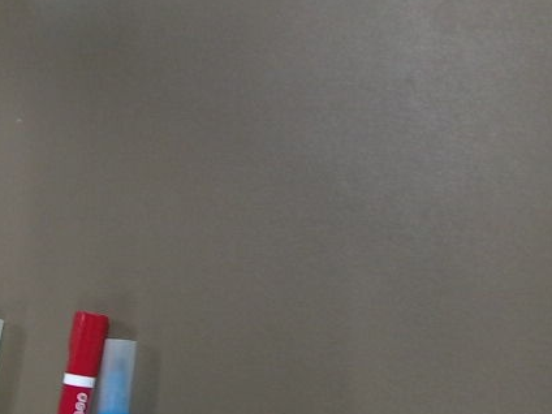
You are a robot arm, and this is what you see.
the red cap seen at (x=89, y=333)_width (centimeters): 1.6
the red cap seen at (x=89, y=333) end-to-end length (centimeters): 3.0
